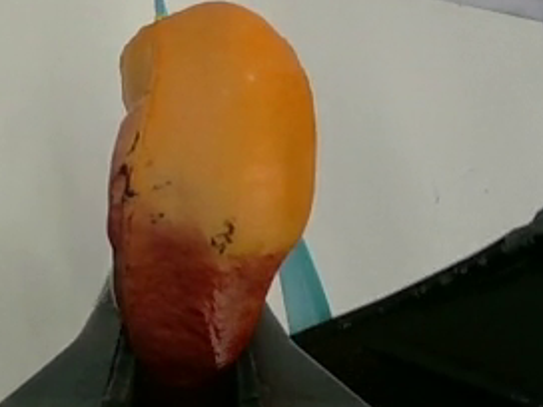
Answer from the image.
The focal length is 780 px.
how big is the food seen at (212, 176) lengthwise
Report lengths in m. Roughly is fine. 0.05
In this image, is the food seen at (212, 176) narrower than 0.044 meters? Yes
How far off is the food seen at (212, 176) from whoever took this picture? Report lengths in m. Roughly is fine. 0.10
